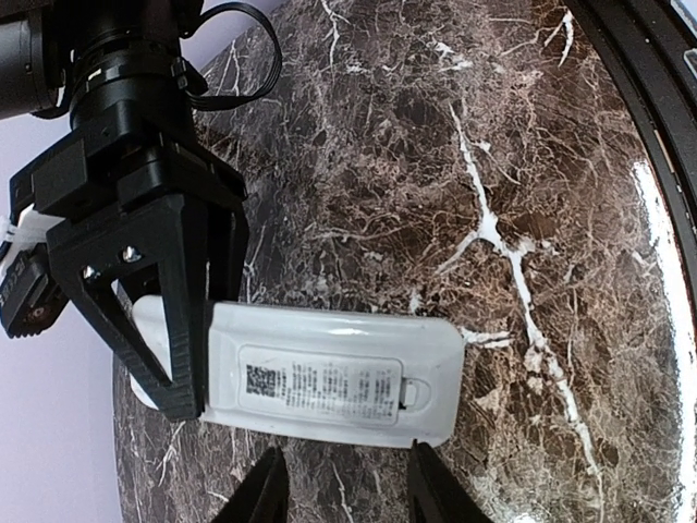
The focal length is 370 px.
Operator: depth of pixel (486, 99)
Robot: 23.3 centimeters
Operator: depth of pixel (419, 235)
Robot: 24.6 centimeters
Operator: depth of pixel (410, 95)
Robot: 27.4 centimeters
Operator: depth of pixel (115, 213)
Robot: 10.9 centimeters
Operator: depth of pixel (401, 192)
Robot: 26.2 centimeters
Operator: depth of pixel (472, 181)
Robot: 23.0 centimeters
